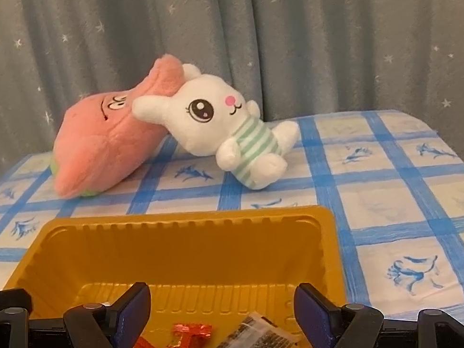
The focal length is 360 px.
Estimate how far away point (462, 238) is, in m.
0.302
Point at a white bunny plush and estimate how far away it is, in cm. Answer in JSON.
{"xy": [223, 128], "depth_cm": 39.5}
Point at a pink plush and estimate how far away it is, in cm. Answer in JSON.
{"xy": [102, 142], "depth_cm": 42.9}
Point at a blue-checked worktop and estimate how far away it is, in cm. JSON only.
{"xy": [413, 209], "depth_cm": 35.5}
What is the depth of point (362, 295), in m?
0.281
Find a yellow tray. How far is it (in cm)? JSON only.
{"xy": [185, 230], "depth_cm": 29.6}
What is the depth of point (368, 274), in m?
0.298
